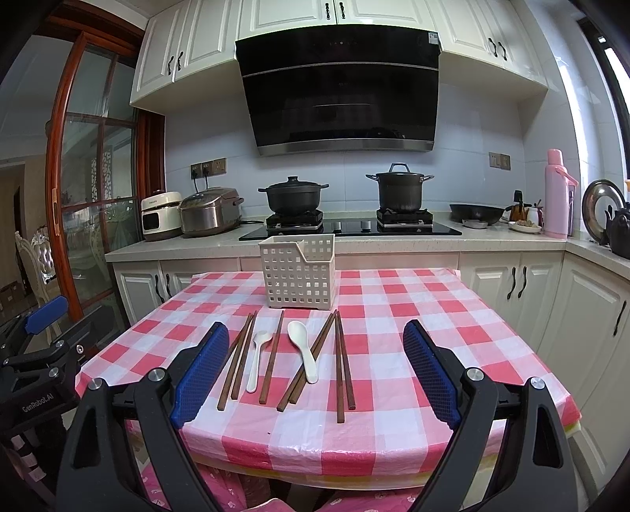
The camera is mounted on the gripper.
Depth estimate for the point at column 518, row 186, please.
108.1 cm
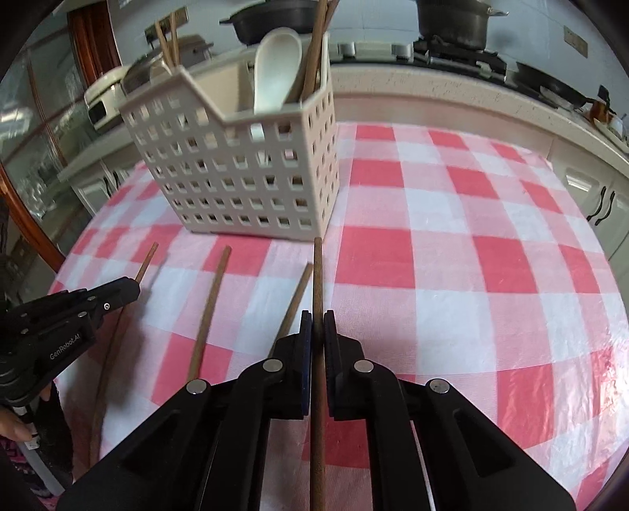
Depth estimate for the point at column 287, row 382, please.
6.9 cm
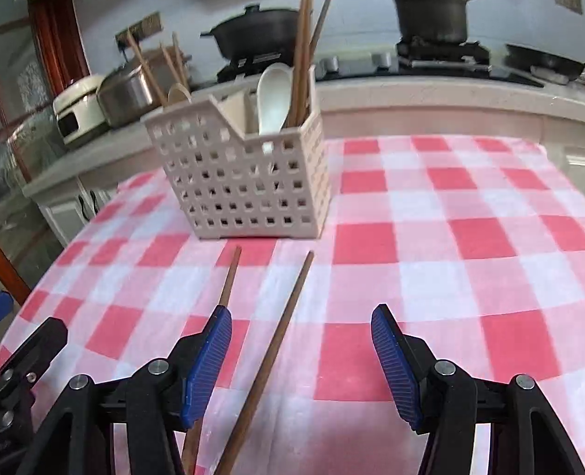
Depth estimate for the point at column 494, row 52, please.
67.8 cm
